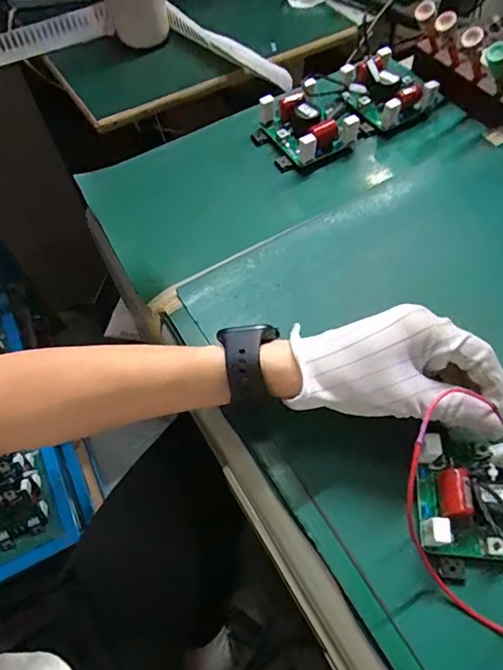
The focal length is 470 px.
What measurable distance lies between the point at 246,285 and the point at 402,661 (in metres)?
0.289

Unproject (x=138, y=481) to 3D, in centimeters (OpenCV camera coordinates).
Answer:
(-13.6, 17.7, 57.0)

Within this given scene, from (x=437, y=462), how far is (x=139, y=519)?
14.58 inches

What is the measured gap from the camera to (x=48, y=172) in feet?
2.608

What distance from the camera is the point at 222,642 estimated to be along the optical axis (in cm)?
68.9

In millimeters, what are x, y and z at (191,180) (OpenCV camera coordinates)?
(-64, -163, 499)

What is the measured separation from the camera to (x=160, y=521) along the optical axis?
55.7 centimetres

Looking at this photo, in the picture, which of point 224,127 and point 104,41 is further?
point 104,41

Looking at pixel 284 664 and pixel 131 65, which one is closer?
pixel 131 65

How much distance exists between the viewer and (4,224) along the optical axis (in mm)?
869

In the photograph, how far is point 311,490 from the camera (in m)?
0.323

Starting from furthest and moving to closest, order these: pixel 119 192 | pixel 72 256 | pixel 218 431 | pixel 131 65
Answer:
pixel 72 256
pixel 131 65
pixel 119 192
pixel 218 431

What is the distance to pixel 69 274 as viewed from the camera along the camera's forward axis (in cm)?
100.7

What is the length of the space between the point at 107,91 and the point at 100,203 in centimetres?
27.7

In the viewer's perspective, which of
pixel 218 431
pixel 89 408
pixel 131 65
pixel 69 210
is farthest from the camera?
pixel 69 210

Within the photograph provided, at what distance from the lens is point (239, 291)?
0.414 m

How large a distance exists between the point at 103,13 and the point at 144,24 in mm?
55

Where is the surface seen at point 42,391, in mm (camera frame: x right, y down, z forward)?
(-133, 36, 301)

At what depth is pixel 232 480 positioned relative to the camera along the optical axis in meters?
0.383

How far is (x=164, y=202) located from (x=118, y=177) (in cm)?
5.2

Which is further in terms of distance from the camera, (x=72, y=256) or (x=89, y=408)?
(x=72, y=256)

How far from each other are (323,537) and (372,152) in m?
0.383

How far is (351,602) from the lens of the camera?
29.6cm
